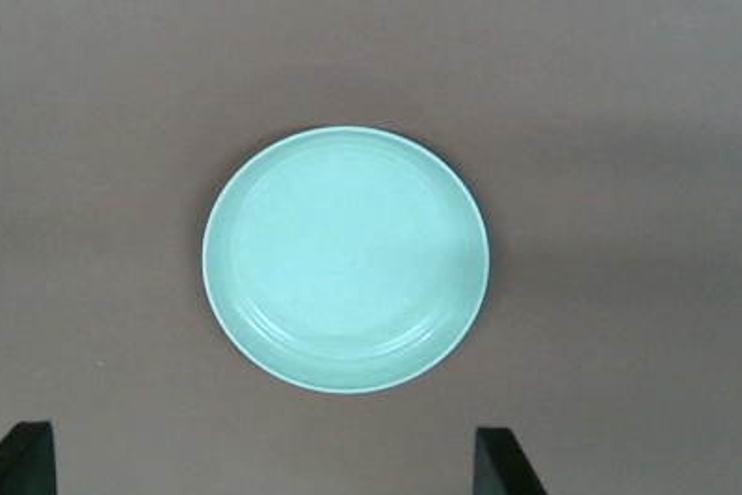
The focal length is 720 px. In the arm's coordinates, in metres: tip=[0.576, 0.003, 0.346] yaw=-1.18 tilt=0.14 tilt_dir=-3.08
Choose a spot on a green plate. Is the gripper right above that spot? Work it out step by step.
Green plate: at (346, 259)
Going straight down, the gripper lands at: (320, 147)
Error right in the picture ≈ 0.018 m
Error up in the picture ≈ -0.083 m
Picture right, in the arm's axes = (cos(yaw), sin(yaw)) = (cos(-1.18), sin(-1.18)) = (0.381, -0.925)
Picture up, in the arm's axes = (-sin(yaw), cos(yaw)) = (0.925, 0.381)
Move = error right × picture right + error up × picture up = 0.018 × (0.381, -0.925) + (-0.083) × (0.925, 0.381) = (-0.070, -0.048) m
New position = tip + move = (0.576, 0.003) + (-0.070, -0.048) = (0.506, -0.045) m
Length of the move = √((-0.070)² + (-0.048)²) = 0.085 m
Lined up (within 0.02 m)? 0.085 ≥ 0.02, so no
